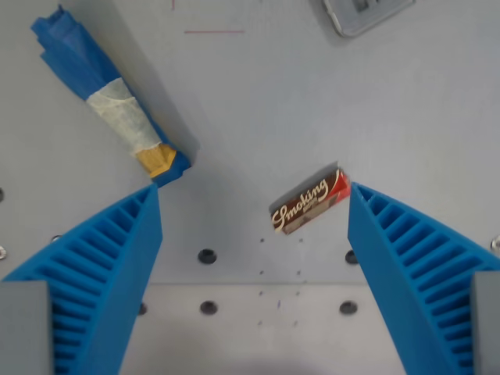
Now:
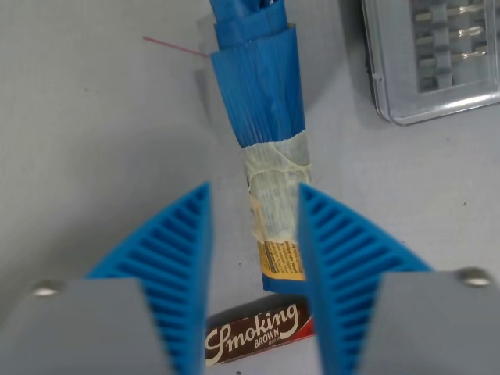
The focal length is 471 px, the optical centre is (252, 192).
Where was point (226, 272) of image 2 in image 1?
[273, 170]
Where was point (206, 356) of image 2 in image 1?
[274, 227]
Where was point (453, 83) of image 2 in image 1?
[377, 2]
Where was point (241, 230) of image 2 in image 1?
[274, 138]
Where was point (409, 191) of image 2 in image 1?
[377, 80]
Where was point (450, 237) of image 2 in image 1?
[415, 104]
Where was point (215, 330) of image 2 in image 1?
[276, 211]
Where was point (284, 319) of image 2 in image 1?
[319, 190]
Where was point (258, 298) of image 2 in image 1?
[299, 183]
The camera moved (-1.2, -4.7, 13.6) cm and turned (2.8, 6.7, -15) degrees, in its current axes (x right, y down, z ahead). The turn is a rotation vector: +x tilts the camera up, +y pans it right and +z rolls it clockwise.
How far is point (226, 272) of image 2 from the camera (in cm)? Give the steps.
Same point in image 1: (273, 170)
Lens distortion: small
With the camera's turn undone = (273, 170) rotated by (-2.8, -6.7, 15) degrees = (220, 192)
Disparity in y = 192 - 272 = -80 px
Pixels from centre = 192 - 192 = 0 px
Depth = (focal length * move down - pixels from centre * move ahead) / disparity = (471 * (-4.7) - 0 * 13.6) / (-80) = (-2213.7 - 0) / (-80) = -2213.7 / (-80) = 27.7 cm
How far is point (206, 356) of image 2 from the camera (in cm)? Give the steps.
Same point in image 1: (274, 227)
Lens distortion: small
With the camera's turn undone = (274, 227) rotated by (-2.8, -6.7, 15) degrees = (207, 247)
Disparity in y = 247 - 356 = -109 px
Pixels from centre = 247 - 192 = 55 px
Depth = (focal length * move down - pixels from centre * move ahead) / disparity = (471 * (-4.7) - 55 * 13.6) / (-109) = (-2213.7 - 748) / (-109) = -2961.7 / (-109) = 27.2 cm
